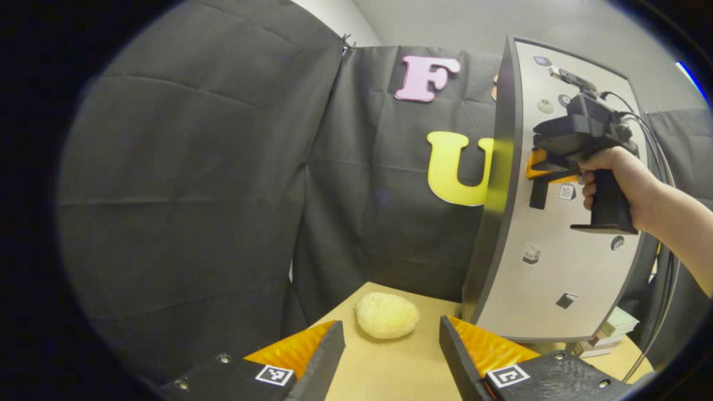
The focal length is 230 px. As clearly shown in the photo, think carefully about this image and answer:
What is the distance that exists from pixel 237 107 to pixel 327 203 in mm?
599

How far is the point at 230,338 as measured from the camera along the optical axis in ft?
2.281

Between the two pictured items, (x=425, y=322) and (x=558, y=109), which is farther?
(x=425, y=322)

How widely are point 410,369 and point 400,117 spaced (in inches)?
40.68

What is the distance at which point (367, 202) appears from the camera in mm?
946

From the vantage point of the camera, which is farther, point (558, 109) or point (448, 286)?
point (448, 286)

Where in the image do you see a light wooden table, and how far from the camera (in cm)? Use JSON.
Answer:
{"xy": [393, 377], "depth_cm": 37.5}

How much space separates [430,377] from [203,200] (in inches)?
34.94

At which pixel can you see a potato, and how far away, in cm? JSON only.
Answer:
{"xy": [386, 316], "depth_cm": 52.9}

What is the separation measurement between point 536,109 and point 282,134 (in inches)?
34.27

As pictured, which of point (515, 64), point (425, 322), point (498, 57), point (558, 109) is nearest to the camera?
point (558, 109)

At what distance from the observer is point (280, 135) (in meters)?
0.868

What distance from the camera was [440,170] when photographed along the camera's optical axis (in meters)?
0.831

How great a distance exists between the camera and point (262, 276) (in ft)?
2.826

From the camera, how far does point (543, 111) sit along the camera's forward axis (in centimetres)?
29.9

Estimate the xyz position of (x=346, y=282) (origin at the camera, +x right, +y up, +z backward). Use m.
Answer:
(-0.057, -0.423, -0.977)

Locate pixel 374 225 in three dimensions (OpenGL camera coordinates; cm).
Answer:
(7.4, -11.5, -93.1)

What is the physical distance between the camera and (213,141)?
645mm

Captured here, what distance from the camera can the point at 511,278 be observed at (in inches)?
13.25
